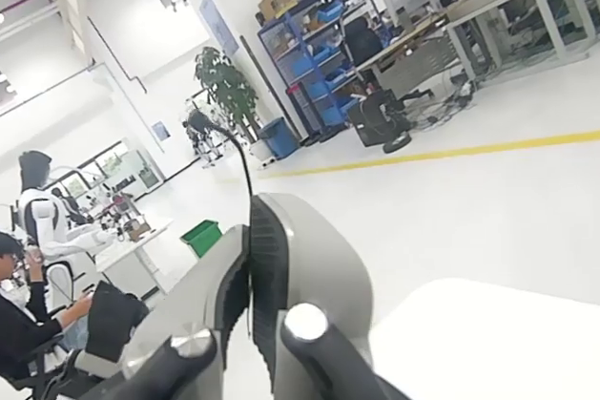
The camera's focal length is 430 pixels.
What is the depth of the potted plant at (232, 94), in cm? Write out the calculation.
Physical size ≈ 127.3 cm
Edges: (200, 52), (259, 130)
Size in the image = √((259 - 200)² + (130 - 52)²) = 98 px
Depth = focal length · physical size / size in the image = 430 · 127.3 / 98 = 558.6 cm
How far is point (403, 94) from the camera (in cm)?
392.8
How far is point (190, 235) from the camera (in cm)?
283.3
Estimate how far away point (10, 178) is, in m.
6.547
